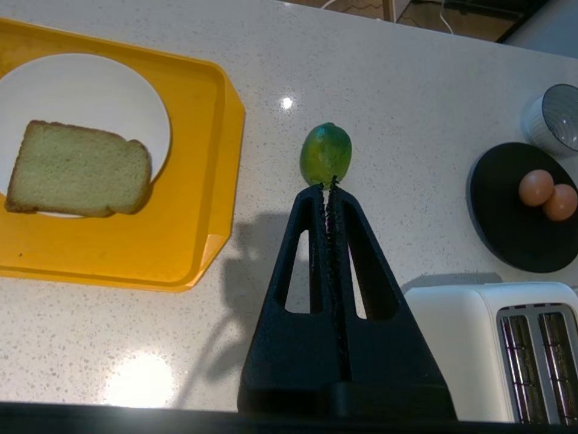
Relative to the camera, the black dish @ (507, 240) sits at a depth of 55.4 cm.
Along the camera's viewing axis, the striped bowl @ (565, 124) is 61.0 cm out.
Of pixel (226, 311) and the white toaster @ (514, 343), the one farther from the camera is pixel (226, 311).
